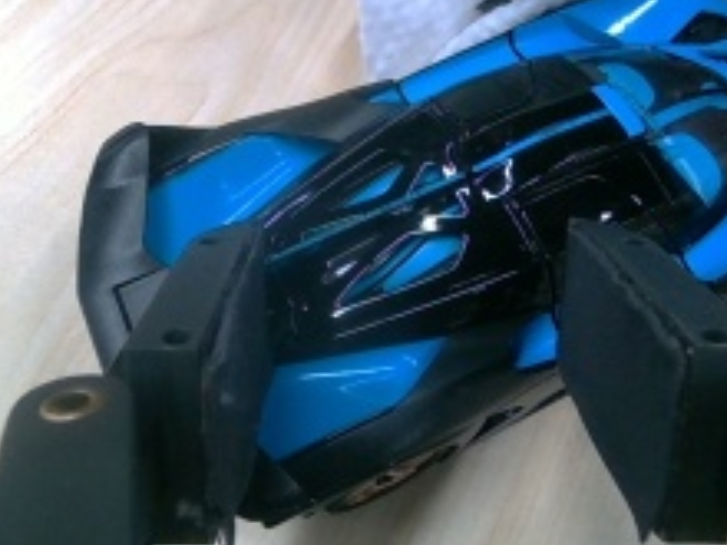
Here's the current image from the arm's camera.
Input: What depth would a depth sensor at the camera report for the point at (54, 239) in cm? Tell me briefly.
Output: Close to 14.7 cm.
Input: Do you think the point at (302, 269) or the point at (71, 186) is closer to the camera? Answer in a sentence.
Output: I'd say the point at (302, 269).
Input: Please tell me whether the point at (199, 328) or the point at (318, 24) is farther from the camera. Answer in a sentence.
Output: The point at (318, 24) is farther.
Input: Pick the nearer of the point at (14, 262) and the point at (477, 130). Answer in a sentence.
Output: The closer one is the point at (477, 130).
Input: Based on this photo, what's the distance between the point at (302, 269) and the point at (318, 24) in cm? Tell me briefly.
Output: About 10.0 cm apart.
